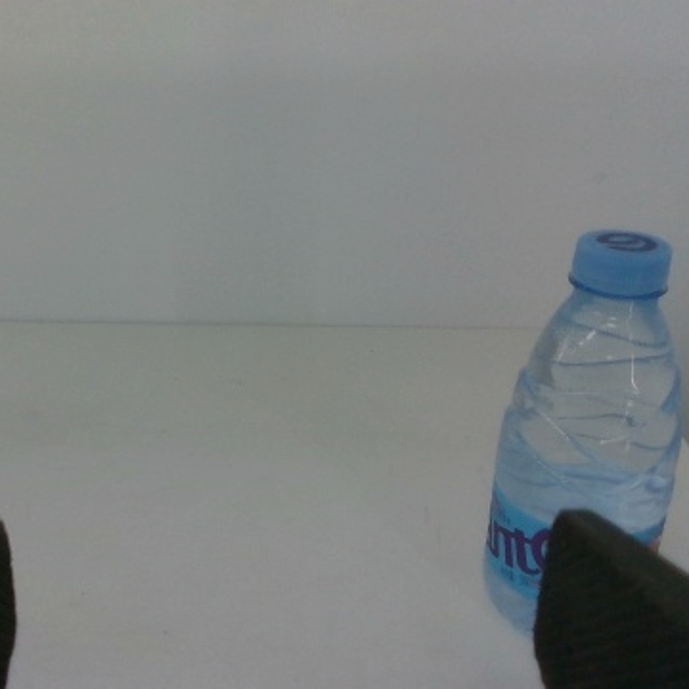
To center on the blue cap, the arm must translate right.
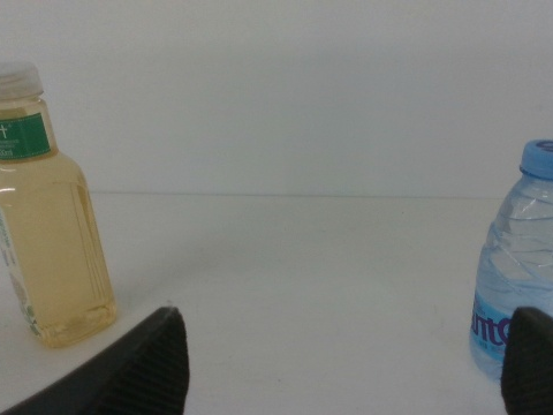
To center on the bottle at (x=33, y=182), the arm must translate left.
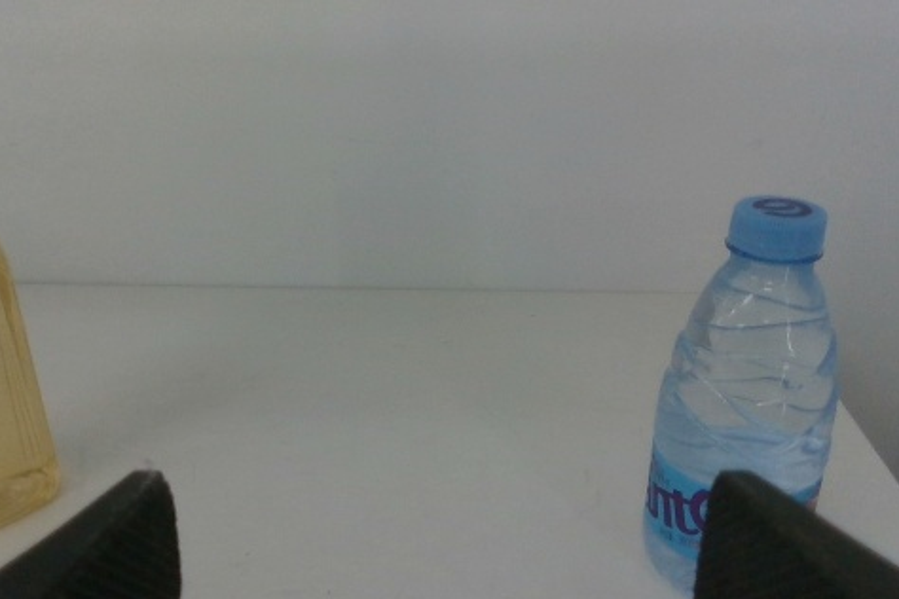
To center on the blue cap, the arm must translate right.
